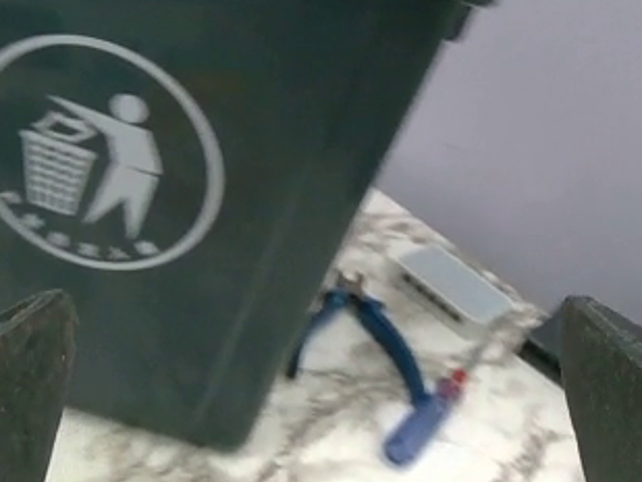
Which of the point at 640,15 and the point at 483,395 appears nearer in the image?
the point at 483,395

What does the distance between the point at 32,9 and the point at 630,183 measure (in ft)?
1.91

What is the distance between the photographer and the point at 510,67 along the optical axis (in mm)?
817

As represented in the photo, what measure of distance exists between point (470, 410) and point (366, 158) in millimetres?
325

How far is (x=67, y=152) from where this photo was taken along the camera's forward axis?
1.342 feet

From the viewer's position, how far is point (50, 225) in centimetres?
43.6

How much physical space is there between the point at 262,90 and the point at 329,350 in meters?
0.33

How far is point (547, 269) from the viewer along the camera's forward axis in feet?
2.75

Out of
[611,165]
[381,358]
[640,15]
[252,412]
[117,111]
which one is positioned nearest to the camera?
[117,111]

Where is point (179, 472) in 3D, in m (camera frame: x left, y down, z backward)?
(0.087, 0.144, -0.514)

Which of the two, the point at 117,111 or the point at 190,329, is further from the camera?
the point at 190,329

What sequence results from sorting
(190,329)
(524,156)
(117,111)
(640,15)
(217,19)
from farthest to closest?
(524,156) > (640,15) > (190,329) > (117,111) > (217,19)

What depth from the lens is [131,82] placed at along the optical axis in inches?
15.04

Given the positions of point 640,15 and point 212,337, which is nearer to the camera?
point 212,337

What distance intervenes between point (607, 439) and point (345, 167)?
11.23 inches

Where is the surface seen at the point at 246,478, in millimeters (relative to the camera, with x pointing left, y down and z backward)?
(47, 151, -526)

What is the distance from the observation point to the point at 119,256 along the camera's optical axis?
44.2cm

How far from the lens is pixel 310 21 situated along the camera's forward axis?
354 millimetres

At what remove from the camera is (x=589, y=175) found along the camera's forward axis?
0.79m

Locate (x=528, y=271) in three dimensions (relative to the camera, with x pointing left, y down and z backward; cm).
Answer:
(-21.9, 3.2, -85.4)

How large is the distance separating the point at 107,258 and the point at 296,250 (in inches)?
4.08

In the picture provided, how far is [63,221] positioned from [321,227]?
13.6 centimetres

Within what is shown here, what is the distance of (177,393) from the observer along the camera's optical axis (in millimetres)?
502
